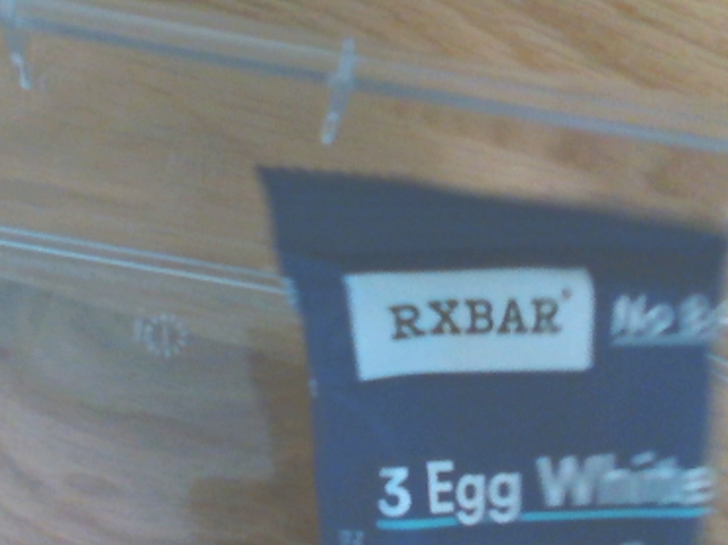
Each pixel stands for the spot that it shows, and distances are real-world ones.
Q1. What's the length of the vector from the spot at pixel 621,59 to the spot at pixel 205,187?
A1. 83 mm

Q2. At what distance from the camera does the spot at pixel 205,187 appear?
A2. 220 mm or so.

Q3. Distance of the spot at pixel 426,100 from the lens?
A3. Estimated at 227 mm.

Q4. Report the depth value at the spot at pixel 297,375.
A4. That's 219 mm.

